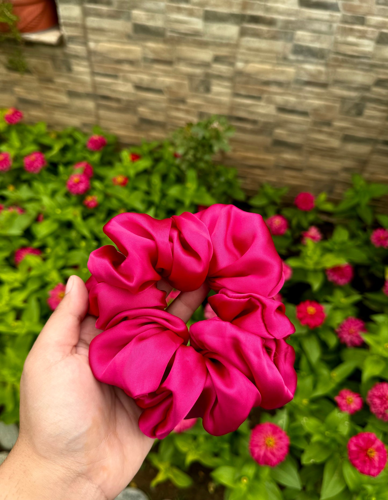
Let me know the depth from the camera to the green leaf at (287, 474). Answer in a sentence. The green leaf at (287, 474) is at a depth of 26.8 inches.
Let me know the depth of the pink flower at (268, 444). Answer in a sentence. The pink flower at (268, 444) is at a depth of 24.8 inches.
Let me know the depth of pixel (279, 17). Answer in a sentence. Pixel (279, 17) is at a depth of 32.1 inches.
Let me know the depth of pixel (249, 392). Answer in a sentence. Pixel (249, 392) is at a depth of 21.4 inches.
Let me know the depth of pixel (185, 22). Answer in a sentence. Pixel (185, 22) is at a depth of 33.8 inches.
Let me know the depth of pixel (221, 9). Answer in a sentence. Pixel (221, 9) is at a depth of 32.7 inches.
